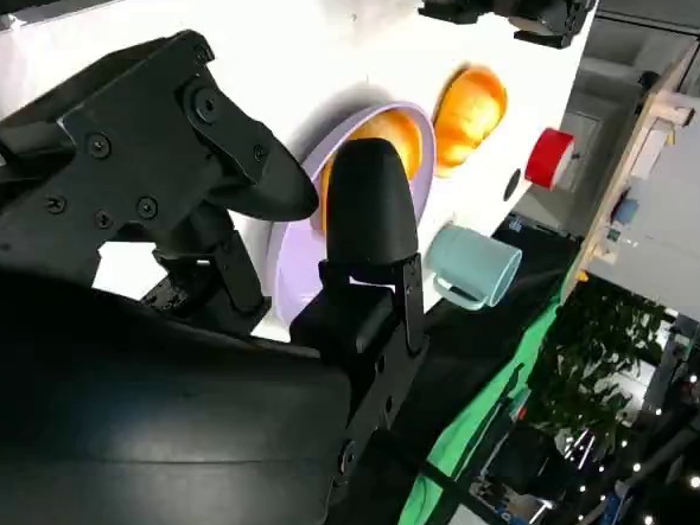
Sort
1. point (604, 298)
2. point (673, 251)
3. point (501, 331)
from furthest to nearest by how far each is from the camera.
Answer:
point (604, 298)
point (673, 251)
point (501, 331)

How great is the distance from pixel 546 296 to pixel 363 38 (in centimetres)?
97.2

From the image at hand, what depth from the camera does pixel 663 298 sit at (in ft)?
7.863

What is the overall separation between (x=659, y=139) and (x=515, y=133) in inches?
64.10

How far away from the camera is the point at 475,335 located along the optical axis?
104.4 centimetres

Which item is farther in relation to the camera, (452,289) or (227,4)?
(452,289)

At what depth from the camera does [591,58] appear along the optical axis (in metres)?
1.988

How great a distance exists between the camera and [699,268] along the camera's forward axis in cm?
219.1

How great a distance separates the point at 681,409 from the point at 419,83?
5.345 meters

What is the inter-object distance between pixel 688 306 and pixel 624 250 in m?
0.453

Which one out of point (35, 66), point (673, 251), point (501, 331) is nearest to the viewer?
point (35, 66)

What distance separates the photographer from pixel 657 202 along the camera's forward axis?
209.8cm

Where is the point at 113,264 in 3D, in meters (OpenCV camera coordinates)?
(-0.116, 0.001, 0.228)

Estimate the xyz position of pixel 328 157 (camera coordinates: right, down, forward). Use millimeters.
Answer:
(-13, -62, 274)

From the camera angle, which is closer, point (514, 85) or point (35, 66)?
point (35, 66)

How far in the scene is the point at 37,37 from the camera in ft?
0.524

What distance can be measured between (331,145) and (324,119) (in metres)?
0.038

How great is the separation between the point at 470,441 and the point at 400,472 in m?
0.293

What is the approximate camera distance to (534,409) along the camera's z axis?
3957 mm

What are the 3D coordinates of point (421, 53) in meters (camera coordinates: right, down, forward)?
(0.056, -0.164, 0.366)

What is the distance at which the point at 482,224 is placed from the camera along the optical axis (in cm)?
73.9

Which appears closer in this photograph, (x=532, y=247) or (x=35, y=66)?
(x=35, y=66)

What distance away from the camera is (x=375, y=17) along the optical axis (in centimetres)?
30.0
